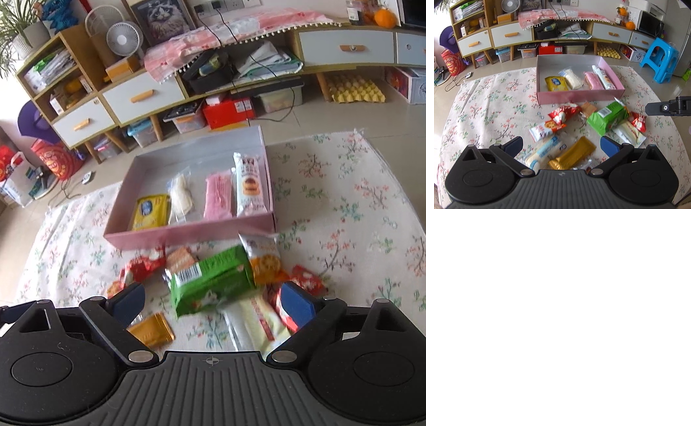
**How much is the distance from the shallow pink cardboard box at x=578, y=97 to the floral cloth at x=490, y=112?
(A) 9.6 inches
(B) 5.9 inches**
(A)

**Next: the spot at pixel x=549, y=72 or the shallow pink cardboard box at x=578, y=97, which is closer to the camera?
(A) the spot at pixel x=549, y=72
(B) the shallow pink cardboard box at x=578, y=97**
(B)

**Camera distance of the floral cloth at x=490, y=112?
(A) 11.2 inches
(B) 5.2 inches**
(A)

